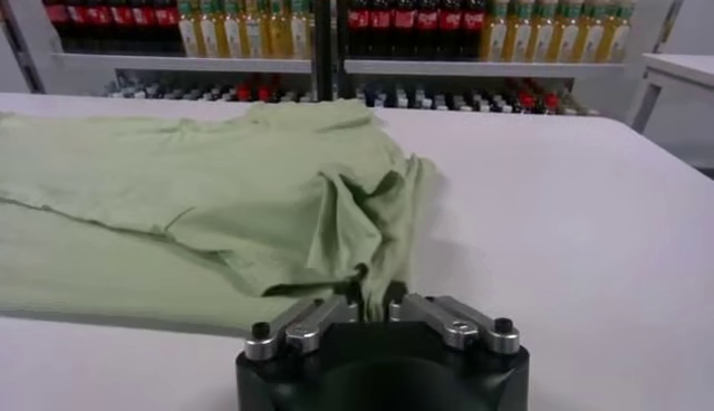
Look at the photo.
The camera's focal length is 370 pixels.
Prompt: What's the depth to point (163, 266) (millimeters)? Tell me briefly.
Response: Seen from the camera, point (163, 266) lies at a depth of 252 millimeters.

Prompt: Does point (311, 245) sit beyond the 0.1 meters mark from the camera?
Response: Yep

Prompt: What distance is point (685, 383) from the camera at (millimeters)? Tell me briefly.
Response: The z-distance from the camera to point (685, 383) is 188 millimeters.

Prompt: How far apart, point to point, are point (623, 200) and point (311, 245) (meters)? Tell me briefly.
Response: Point (623, 200) and point (311, 245) are 0.291 meters apart.

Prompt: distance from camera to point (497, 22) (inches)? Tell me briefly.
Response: The distance between the lens and point (497, 22) is 44.4 inches.

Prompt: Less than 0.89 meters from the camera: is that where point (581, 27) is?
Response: Nope

